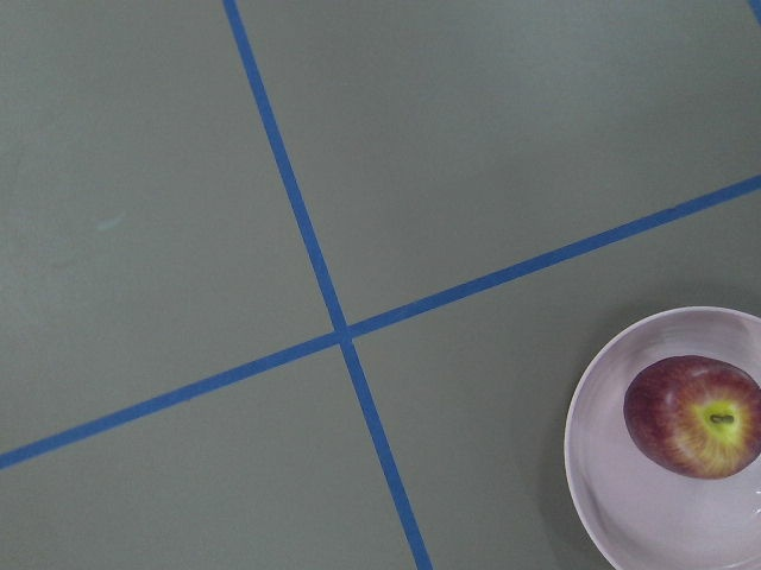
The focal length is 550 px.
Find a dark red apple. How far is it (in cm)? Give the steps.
Location: (691, 406)
Edge pixels: (692, 355), (692, 476)
Size in the image = 476 - 355 = 121 px
Real size ≈ 7.3 cm
Depth = focal length × real size / size in the image = 550 × 7.3 / 121 = 33.2 cm
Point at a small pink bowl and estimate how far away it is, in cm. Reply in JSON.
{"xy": [651, 517], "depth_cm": 38.2}
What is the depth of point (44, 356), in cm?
41.4
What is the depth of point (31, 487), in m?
0.40
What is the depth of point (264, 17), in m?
0.45
